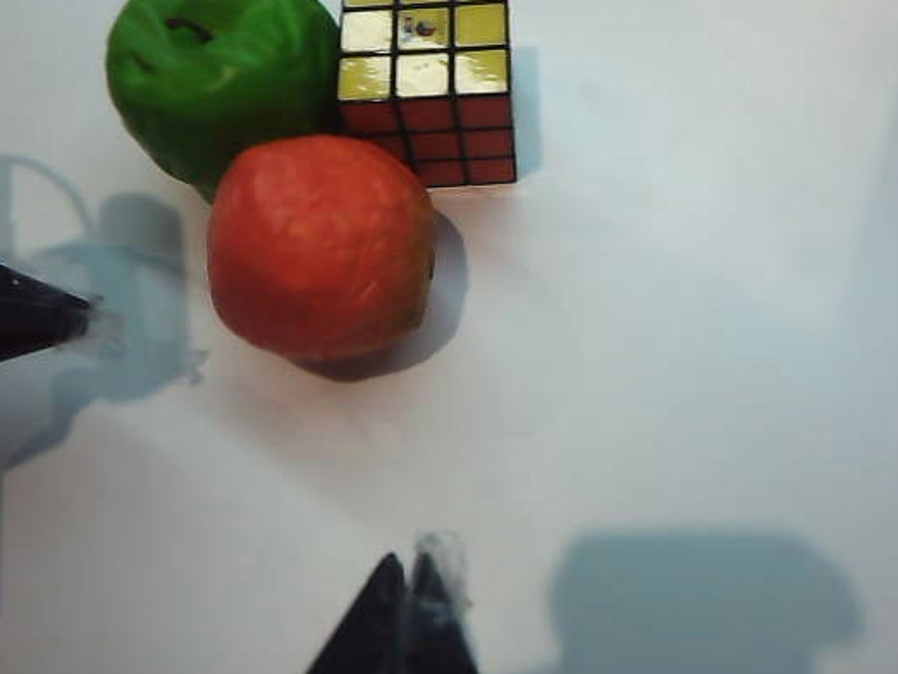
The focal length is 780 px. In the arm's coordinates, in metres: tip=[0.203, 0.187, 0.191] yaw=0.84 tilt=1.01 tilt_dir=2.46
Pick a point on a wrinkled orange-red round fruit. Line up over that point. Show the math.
Wrinkled orange-red round fruit: pixel (320, 246)
Spot straight below the gripper: (494, 621)
Gap right in the image ≈ -0.045 m
Gap up in the image ≈ 0.089 m
Image right, in the arm's axes = (cos(yaw), sin(yaw)) = (cos(0.84), sin(0.84)) = (0.667, 0.745)
Image up, in the arm's axes = (-sin(yaw), cos(yaw)) = (-0.745, 0.667)
Move = gap right × image right + gap up × image up = -0.045 × (0.667, 0.745) + 0.089 × (-0.745, 0.667) = (-0.096, 0.026) m
Target = tip + move = (0.203, 0.187) + (-0.096, 0.026) = (0.107, 0.213) m
Distance to move = √((-0.096)² + 0.026²) = 0.099 m
Lined up before the move (within 0.02 m)? 0.099 ≥ 0.02, so no
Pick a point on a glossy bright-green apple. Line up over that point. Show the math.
Glossy bright-green apple: pixel (217, 64)
Spot straight below the gripper: (494, 621)
Gap right in the image ≈ -0.084 m
Gap up in the image ≈ 0.153 m
Image right, in the arm's axes = (cos(yaw), sin(yaw)) = (cos(0.84), sin(0.84)) = (0.667, 0.745)
Image up, in the arm's axes = (-sin(yaw), cos(yaw)) = (-0.745, 0.667)
Move = gap right × image right + gap up × image up = -0.084 × (0.667, 0.745) + 0.153 × (-0.745, 0.667) = (-0.170, 0.039) m
Target = tip + move = (0.203, 0.187) + (-0.170, 0.039) = (0.033, 0.226) m
Distance to move = √((-0.170)² + 0.039²) = 0.174 m
Lined up before the move (within 0.02 m)? 0.174 ≥ 0.02, so no
